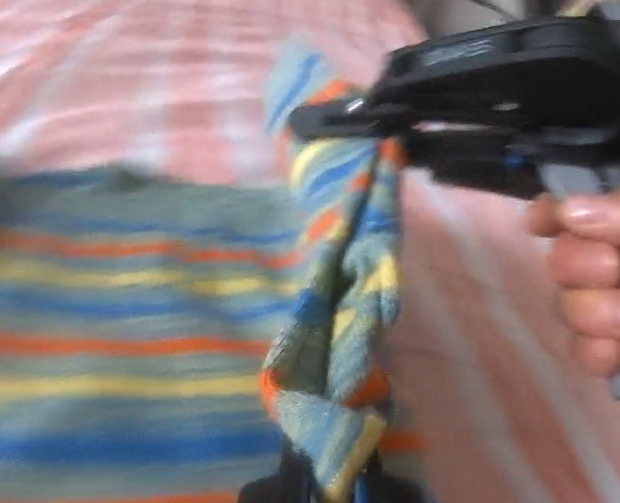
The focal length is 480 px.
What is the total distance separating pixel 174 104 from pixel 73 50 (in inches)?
7.91

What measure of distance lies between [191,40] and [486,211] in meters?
0.505

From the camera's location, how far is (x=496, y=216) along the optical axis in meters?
0.505

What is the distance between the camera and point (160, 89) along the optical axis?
0.479 m

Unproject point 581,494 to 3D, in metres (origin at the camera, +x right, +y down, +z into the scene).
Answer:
(0.166, 0.142, 0.227)

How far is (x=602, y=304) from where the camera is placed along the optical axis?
0.155 m

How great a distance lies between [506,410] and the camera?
0.264 m

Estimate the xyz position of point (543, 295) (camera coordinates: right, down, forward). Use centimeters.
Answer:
(21.9, 3.6, 40.8)

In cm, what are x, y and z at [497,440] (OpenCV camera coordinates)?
(10.7, 10.5, 24.1)

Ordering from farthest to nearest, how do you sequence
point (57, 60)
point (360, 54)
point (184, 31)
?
point (360, 54), point (184, 31), point (57, 60)

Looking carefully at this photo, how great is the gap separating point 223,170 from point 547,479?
32.2 cm

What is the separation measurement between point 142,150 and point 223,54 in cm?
36.1

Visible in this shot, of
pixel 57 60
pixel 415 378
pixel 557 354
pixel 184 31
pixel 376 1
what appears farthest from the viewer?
pixel 376 1

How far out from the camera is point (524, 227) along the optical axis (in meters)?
0.512

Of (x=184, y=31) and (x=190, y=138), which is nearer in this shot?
(x=190, y=138)

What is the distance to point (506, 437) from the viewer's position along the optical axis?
246 mm

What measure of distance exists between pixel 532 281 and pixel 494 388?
187 mm

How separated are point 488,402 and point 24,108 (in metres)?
0.436

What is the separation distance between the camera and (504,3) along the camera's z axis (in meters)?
1.868

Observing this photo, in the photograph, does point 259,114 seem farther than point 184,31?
No

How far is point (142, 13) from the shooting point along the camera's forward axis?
0.758 meters

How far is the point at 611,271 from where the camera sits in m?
0.153

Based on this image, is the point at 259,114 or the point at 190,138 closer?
the point at 190,138
